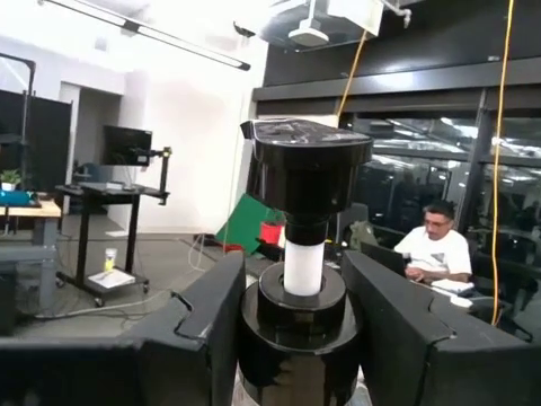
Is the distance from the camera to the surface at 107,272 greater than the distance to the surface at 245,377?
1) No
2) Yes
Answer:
2
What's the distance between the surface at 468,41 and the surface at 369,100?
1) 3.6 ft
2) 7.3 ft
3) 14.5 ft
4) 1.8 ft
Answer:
1
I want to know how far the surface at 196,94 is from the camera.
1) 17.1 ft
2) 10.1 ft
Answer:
1
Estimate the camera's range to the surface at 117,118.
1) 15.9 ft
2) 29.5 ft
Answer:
1
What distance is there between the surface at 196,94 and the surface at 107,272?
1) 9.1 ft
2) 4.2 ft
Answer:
1
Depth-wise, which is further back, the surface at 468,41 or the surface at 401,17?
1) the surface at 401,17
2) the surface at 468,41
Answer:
1
